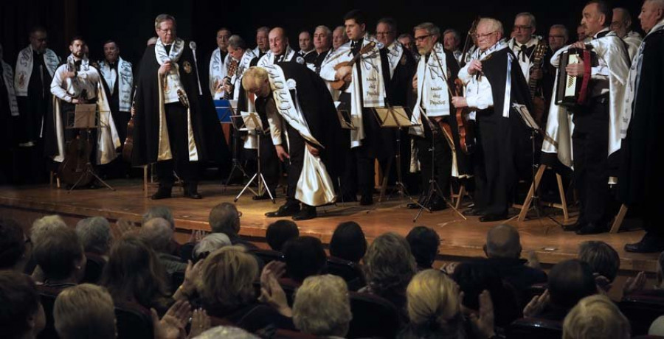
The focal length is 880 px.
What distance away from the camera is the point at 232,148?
12.1 m

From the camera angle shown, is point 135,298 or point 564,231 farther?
point 564,231

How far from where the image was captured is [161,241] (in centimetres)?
500

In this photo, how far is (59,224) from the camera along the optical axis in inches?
195

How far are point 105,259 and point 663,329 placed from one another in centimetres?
286

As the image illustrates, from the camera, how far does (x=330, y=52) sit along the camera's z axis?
9789 millimetres

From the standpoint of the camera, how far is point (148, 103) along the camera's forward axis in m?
9.71

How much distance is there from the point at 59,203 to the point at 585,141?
5622 millimetres

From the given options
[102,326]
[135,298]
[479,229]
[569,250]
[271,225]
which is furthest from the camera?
[479,229]

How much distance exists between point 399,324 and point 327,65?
6177mm

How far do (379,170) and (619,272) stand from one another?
16.7 feet

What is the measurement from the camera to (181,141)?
384 inches

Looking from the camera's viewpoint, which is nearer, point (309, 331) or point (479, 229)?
point (309, 331)

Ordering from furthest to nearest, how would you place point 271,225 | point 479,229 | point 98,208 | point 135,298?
point 98,208 > point 479,229 > point 271,225 > point 135,298

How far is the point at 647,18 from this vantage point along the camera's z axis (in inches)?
249

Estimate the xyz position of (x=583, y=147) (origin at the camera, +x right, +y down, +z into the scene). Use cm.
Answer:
(206, -18, 717)

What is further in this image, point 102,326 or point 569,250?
point 569,250

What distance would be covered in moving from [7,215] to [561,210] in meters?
6.06

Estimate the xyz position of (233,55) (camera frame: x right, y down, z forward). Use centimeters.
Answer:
(-128, -148, 1141)

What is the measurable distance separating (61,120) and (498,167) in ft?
20.6

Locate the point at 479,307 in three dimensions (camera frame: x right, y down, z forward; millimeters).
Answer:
(659, 619, 3928)

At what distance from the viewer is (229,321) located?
3.53m

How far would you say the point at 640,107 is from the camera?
20.5 feet
